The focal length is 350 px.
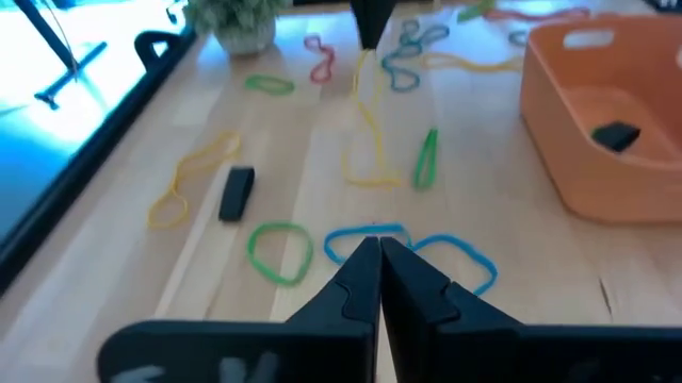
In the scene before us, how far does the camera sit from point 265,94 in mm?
450

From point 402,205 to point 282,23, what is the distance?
44.4 cm

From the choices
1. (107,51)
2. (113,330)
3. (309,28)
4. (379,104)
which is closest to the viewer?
(113,330)

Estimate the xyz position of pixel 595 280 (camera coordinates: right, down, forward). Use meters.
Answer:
(0.179, 0.060, 0.244)

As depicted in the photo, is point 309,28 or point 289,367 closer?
point 289,367

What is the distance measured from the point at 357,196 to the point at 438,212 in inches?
2.90

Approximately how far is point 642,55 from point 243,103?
43.6cm

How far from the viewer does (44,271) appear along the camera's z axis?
29.9 centimetres

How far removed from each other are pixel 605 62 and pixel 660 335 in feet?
1.40

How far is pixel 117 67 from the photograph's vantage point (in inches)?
100.04

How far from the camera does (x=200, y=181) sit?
354 mm

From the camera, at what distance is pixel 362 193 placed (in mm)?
321

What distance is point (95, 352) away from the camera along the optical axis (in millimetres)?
248

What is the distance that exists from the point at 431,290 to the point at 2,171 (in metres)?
2.59

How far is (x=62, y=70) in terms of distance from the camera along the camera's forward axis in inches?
100.32

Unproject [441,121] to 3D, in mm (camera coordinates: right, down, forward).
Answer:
(106, -81, 376)

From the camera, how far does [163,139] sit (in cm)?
40.7

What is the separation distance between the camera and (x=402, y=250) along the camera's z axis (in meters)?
0.09

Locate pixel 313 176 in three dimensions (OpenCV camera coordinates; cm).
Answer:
(-3.0, -1.9, 34.2)

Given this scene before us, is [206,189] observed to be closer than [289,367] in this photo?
No

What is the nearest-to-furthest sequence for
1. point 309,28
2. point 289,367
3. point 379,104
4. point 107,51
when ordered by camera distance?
point 289,367
point 379,104
point 309,28
point 107,51

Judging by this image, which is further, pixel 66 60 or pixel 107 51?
pixel 107 51

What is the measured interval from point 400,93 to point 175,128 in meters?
0.28
